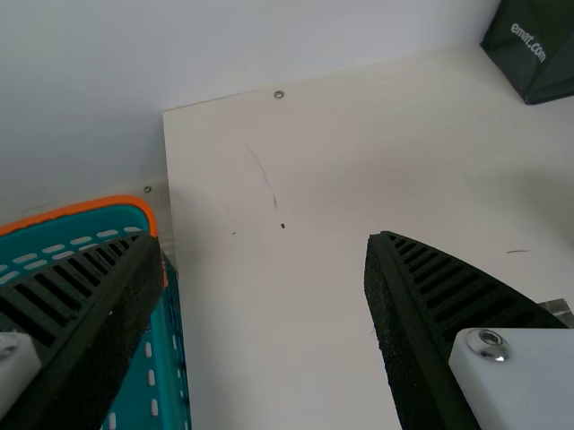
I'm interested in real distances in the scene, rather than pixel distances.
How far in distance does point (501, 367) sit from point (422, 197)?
37.4cm

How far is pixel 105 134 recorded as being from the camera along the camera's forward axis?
509 millimetres

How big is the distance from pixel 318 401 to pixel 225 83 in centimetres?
40.6

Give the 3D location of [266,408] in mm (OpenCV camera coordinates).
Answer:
(-19, 186, 325)

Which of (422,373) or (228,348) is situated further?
(228,348)

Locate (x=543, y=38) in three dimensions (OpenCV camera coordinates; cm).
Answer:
(31.4, -20.9, 42.5)

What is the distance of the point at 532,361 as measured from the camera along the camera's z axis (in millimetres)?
63

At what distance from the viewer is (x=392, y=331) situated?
0.089 meters

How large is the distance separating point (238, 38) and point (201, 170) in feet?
0.559

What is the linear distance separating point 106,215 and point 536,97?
55.9cm

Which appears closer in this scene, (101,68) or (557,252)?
(557,252)

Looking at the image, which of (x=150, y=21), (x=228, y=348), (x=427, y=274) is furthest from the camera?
(x=150, y=21)

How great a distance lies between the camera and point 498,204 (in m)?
0.402

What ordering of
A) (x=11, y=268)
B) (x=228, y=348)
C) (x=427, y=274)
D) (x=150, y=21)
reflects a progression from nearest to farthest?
(x=427, y=274) → (x=228, y=348) → (x=150, y=21) → (x=11, y=268)

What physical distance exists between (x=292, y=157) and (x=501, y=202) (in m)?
0.253

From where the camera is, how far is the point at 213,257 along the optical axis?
0.396 meters

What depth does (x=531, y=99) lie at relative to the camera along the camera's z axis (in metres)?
0.457

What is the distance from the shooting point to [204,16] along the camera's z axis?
0.397m

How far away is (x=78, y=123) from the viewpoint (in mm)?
479

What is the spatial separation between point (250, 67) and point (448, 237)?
0.331 m

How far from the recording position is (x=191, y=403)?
1.084 ft

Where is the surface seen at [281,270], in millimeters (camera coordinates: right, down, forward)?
(-6, 67, 385)

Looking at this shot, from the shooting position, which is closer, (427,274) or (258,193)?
(427,274)
